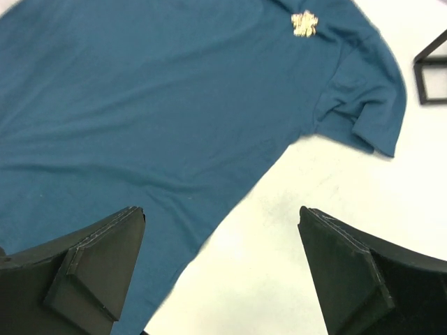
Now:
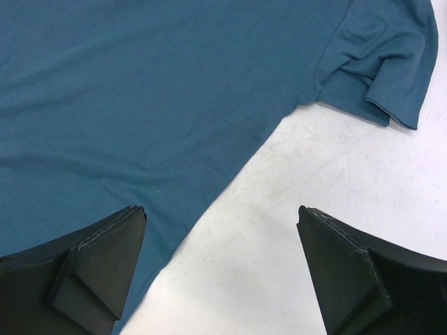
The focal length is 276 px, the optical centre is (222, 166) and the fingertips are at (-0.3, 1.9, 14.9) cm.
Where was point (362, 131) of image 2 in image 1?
[351, 156]
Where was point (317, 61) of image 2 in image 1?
[315, 103]
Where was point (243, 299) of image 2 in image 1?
[257, 293]
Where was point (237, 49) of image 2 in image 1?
[254, 94]
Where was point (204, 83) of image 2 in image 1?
[229, 117]
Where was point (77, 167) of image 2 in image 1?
[128, 176]
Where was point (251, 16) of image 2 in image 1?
[265, 71]
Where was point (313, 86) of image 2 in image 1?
[312, 122]
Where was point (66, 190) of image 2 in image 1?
[117, 194]
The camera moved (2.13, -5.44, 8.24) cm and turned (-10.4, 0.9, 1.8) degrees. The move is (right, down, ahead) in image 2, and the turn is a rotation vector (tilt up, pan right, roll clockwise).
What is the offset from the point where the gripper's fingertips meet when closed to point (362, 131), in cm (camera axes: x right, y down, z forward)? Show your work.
Same point in image 1: (351, 156)
Lens distortion: small
Without the rotation = (351, 156) rotated by (10.4, -0.9, -1.8) degrees = (348, 101)
Disparity in y = 101 − 131 = -30 px
Pixels from centre = 101 − 166 = -65 px
Depth = (focal length × move down − pixels from centre × move ahead) / disparity = (276 × (-5.44) − (-65) × 8.24) / (-30) = (-1501.44 − (-535.6)) / (-30) = -965.84 / (-30) = 32.2 cm
Right of the camera = (x − centre x) × depth / focal length = (362 − 222) × 32.2 / 276 = 16.3 cm
Down from the camera = (y − centre y) × depth / focal length = (131 − 166) × 32.2 / 276 = -4.1 cm
From the fingertips = (right, down, depth) − fingertips = (16.3, -4.1, 32.2) − (-0.3, 1.9, 14.9) = (16.6, -6.0, 17.3) cm
Between the fingers? no
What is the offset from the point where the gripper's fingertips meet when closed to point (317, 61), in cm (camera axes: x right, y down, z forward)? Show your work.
Same point in image 1: (315, 103)
Lens distortion: small
Without the rotation = (315, 103) rotated by (10.4, -0.9, -1.8) degrees = (313, 45)
Disparity in y = 45 − 61 = -16 px
Pixels from centre = 45 − 166 = -121 px
Depth = (focal length × move down − pixels from centre × move ahead) / disparity = (276 × (-5.44) − (-121) × 8.24) / (-16) = (-1501.44 − (-997.04)) / (-16) = -504.4 / (-16) = 31.5 cm
Right of the camera ≈ 10.9 cm
Down from the camera ≈ -12.1 cm
From the fingertips = (right, down, depth) − fingertips = (10.9, -12.1, 31.5) − (-0.3, 1.9, 14.9) = (11.2, -14.0, 16.6) cm
Between the fingers? no
